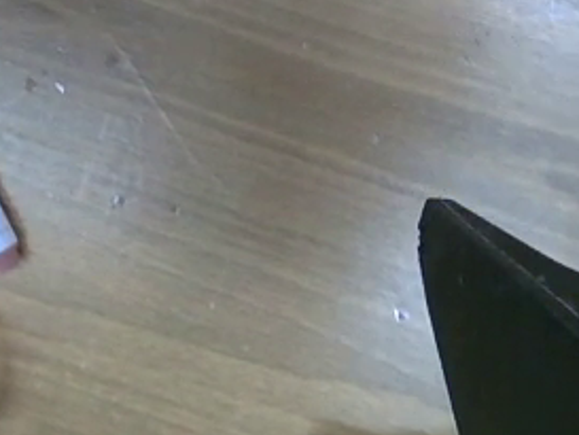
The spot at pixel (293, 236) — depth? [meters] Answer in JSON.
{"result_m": 0.251}

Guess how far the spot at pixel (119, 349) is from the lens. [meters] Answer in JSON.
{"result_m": 0.269}

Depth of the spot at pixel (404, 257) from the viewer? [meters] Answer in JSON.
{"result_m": 0.250}

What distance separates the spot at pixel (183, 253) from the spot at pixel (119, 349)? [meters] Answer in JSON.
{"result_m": 0.040}

